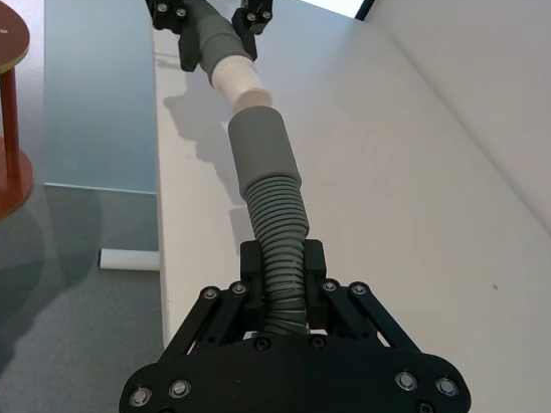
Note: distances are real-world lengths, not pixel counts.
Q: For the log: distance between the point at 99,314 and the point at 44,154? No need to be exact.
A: 48 cm
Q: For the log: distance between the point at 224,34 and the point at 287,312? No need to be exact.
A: 18 cm
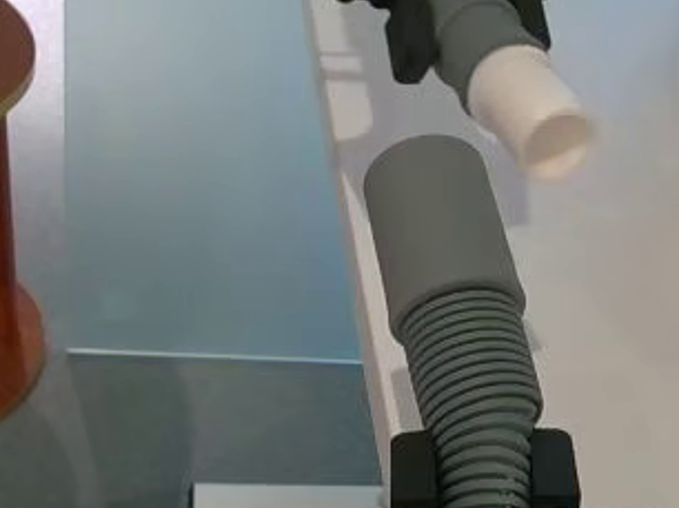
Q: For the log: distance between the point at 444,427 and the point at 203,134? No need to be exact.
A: 94 cm
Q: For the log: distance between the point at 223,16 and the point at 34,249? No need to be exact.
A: 64 cm
